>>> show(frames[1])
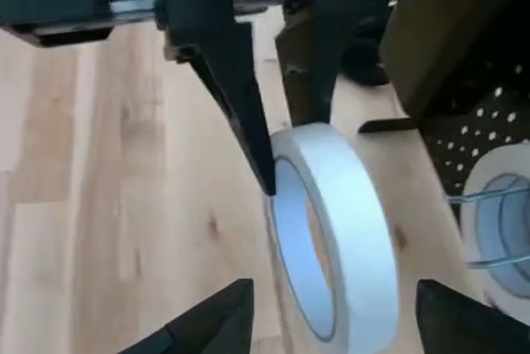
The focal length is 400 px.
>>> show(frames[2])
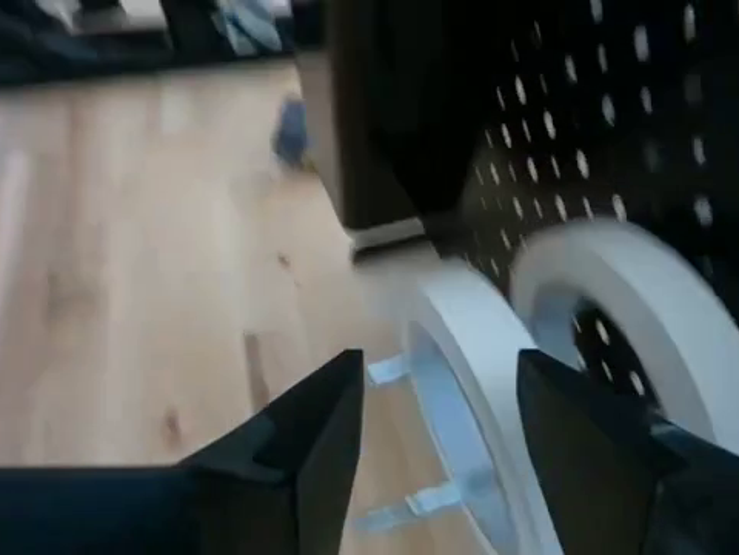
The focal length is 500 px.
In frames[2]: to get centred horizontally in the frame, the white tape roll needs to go left.
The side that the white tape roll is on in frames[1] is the right.
